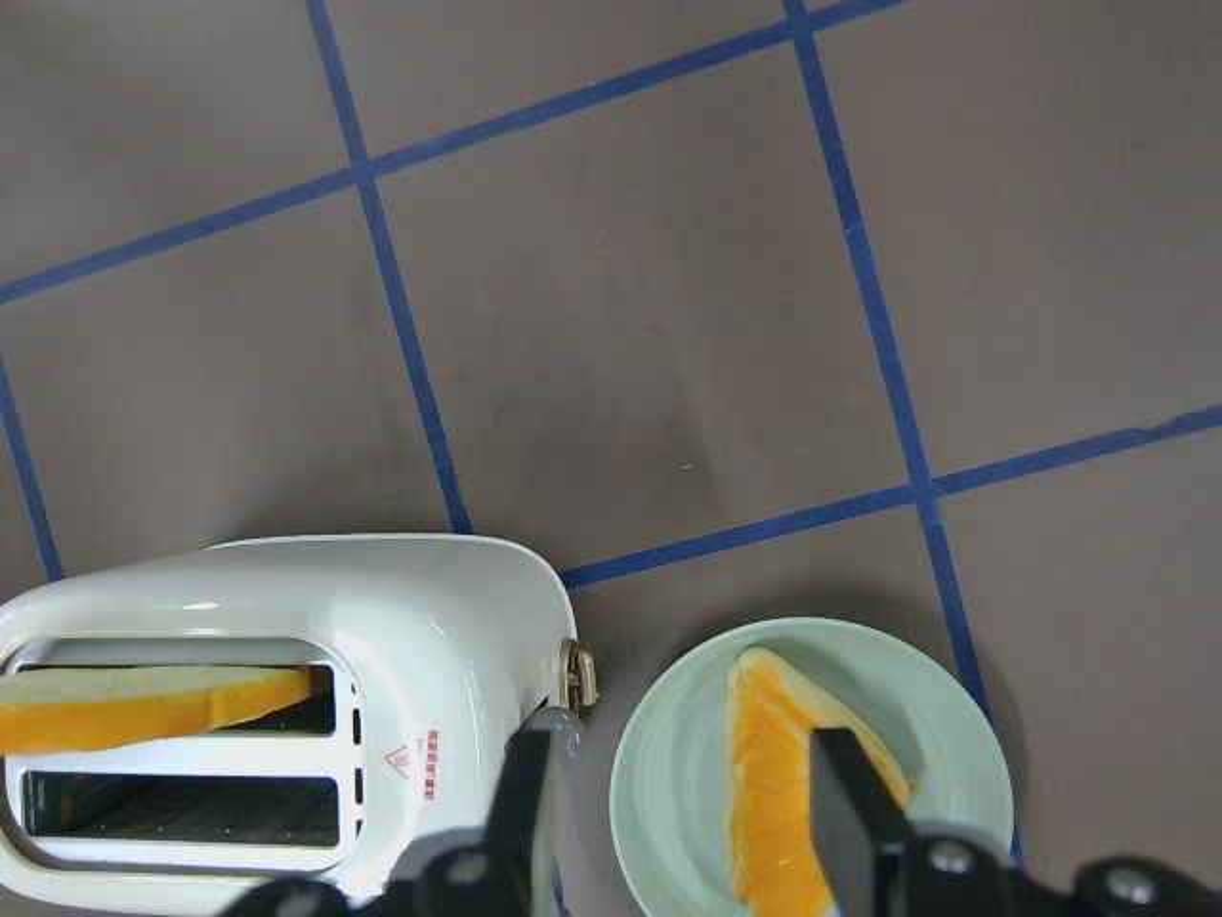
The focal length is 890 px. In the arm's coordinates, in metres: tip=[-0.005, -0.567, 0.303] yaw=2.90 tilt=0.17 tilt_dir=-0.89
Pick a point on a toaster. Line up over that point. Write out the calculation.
Toaster: at (434, 639)
Spot straight below the gripper: (718, 560)
Gap right in the image ≈ -0.098 m
Gap up in the image ≈ -0.007 m
Image right, in the arm's axes = (cos(yaw), sin(yaw)) = (cos(2.90), sin(2.90)) = (-0.971, 0.239)
Image up, in the arm's axes = (-sin(yaw), cos(yaw)) = (-0.239, -0.971)
Move = gap right · image right + gap up · image up = -0.098 · (-0.971, 0.239) + (-0.007) · (-0.239, -0.971) = (0.097, -0.017) m
New position = tip + move = (-0.005, -0.567) + (0.097, -0.017) = (0.092, -0.584) m
Distance to move = √(0.097² + (-0.017)²) = 0.098 m
Already lined up (within 0.02 m)? 0.098 ≥ 0.02, so no
